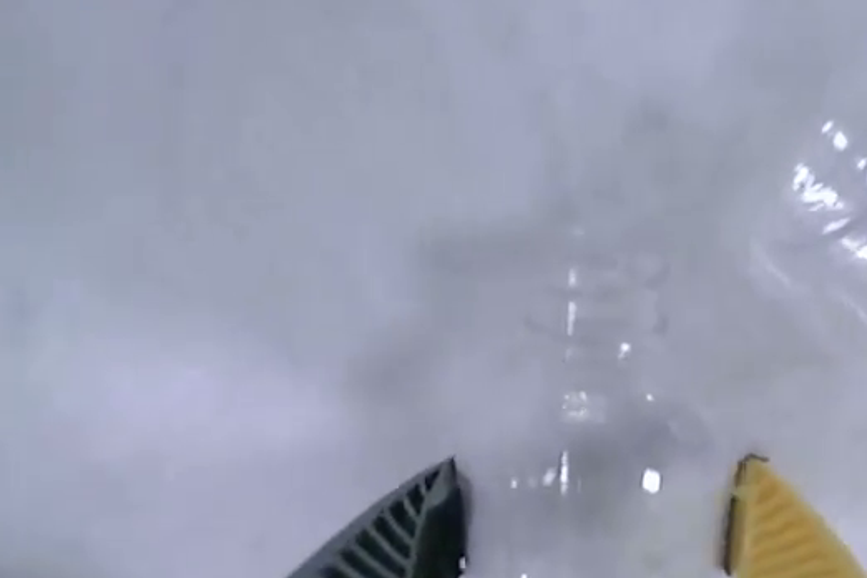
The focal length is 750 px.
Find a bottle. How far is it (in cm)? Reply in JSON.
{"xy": [595, 517], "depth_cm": 14.2}
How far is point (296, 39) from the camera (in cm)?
11.7
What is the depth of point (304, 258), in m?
0.129
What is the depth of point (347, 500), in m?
0.146
